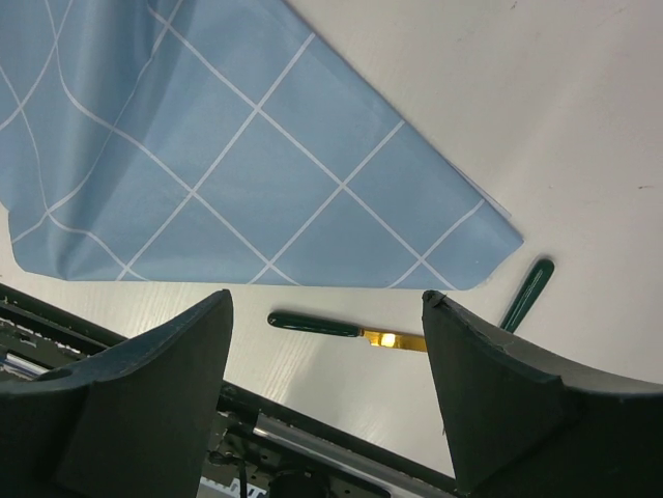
Of the spot at column 311, row 67 and the spot at column 481, row 308, which is a longer way from the camera?
spot at column 481, row 308
Is the spot at column 531, row 172 or the spot at column 459, row 415 the nearer one?
spot at column 459, row 415
Camera distance of the spot at column 315, row 204, in centimeters? Leave out the unit.
31.7
